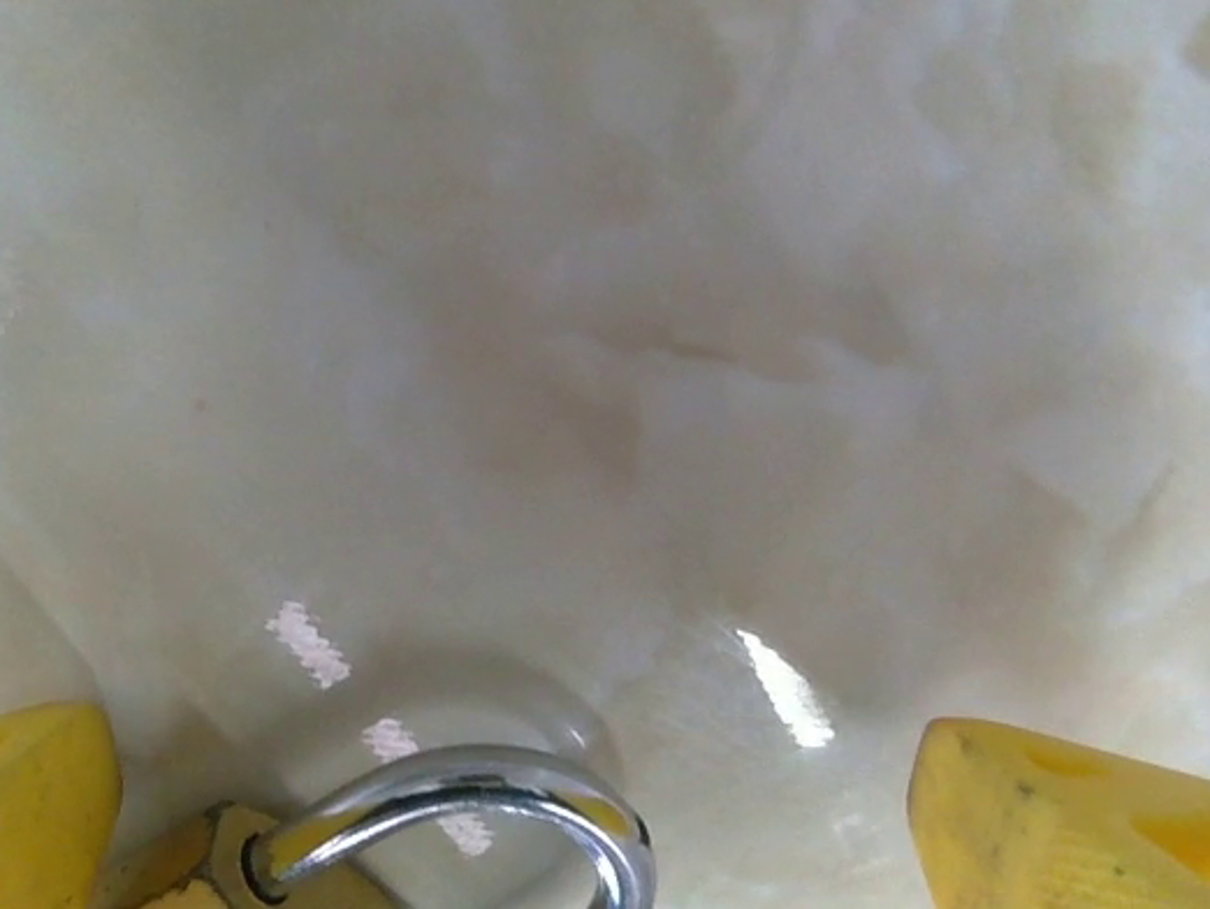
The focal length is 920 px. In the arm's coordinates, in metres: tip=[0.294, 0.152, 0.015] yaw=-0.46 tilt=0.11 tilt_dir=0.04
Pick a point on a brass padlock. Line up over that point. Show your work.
Brass padlock: at (242, 891)
Going straight down, the gripper lands at: (516, 757)
Gap right in the picture ≈ -0.028 m
Gap up in the picture ≈ -0.011 m
Picture right, in the arm's axes = (cos(yaw), sin(yaw)) = (cos(-0.46), sin(-0.46)) = (0.896, -0.444)
Picture up, in the arm's axes = (-sin(yaw), cos(yaw)) = (0.444, 0.896)
Move = gap right × picture right + gap up × picture up = -0.028 × (0.896, -0.444) + (-0.011) × (0.444, 0.896) = (-0.030, 0.003) m
New position = tip + move = (0.294, 0.152) + (-0.030, 0.003) = (0.264, 0.155) m
Length of the move = √((-0.030)² + 0.003²) = 0.030 m
Lined up before the move (within 0.02 m)? 0.030 ≥ 0.02, so no
